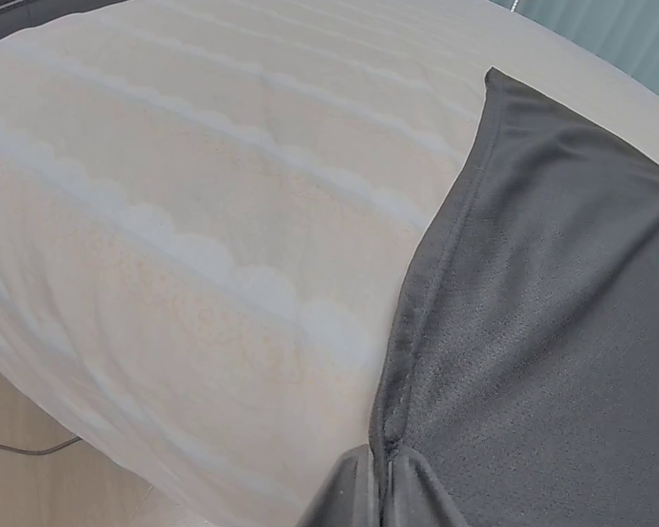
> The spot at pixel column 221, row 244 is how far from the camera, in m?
0.145
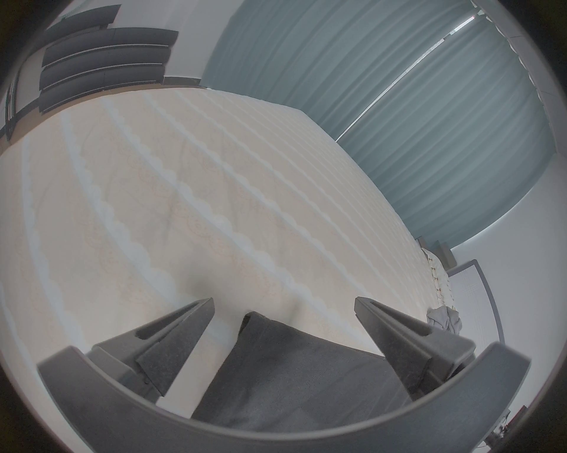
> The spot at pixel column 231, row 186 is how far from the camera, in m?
0.182
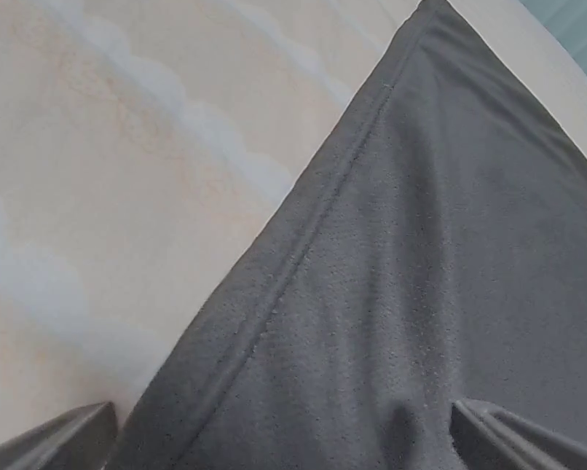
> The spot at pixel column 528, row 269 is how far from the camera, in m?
0.178
